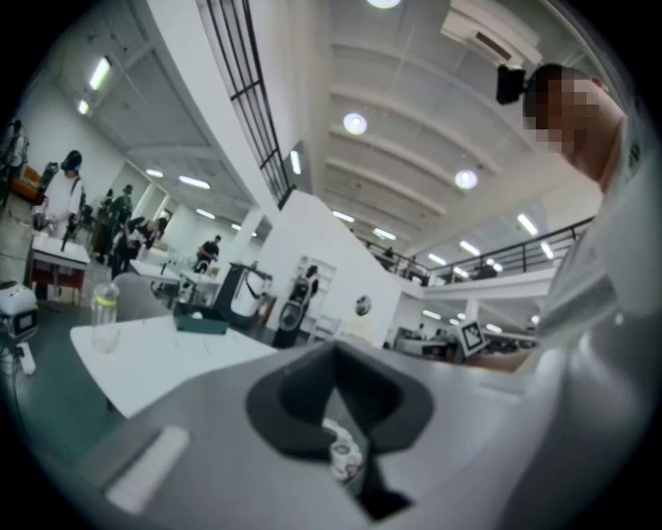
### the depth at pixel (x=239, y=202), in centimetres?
Approx. 363.7 centimetres.

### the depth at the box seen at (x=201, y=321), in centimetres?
Approx. 54.0 centimetres.

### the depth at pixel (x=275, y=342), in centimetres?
Approx. 250.2 centimetres.

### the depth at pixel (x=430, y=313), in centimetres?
Approx. 716.8 centimetres.

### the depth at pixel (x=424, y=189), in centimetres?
Approx. 528.6 centimetres.

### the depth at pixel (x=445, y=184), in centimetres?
Approx. 457.9 centimetres.

